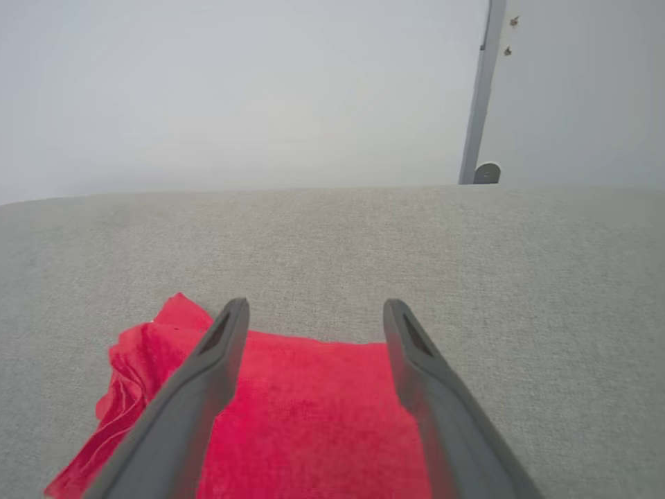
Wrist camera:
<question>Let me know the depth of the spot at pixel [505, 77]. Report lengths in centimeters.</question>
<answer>52.9 centimeters</answer>
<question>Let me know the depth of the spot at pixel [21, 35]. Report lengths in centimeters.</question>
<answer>52.0 centimeters</answer>
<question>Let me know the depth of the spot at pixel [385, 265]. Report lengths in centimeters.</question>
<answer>30.9 centimeters</answer>
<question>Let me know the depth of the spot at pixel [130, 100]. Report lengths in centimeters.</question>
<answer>58.2 centimeters</answer>
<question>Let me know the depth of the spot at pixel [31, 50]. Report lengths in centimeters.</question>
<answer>53.8 centimeters</answer>
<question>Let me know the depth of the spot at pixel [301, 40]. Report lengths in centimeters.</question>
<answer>48.8 centimeters</answer>
